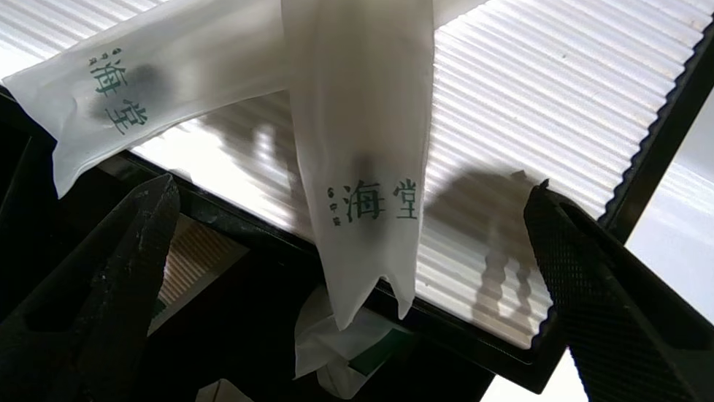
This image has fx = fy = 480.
I want to know how far pixel (468, 90) is from the camera. Give it in centimetres. Just the number.
Answer:
14.1
Find the depth of pixel (218, 262). Give it in centimetres. Just the number.
Answer:
18.9
Pixel (63, 286): less than 13cm from camera?
Answer:
Yep
distance camera pixel (361, 240)
Give it in centimetres. Just the number.
Answer:
11.3
Is pixel (18, 43) at a shallower depth than pixel (93, 324)?
Answer:
Nope
Camera distance of pixel (269, 198) (centimetres)? Just the number.
Answer:
13.9
Checking: how far is pixel (468, 90) from pixel (63, 286) (centimetres)? Just the number.
Answer:
11.5
what's the real distance pixel (93, 324) to pixel (269, 198)
Give it in centimetres. Just the number.
Answer:
7.4
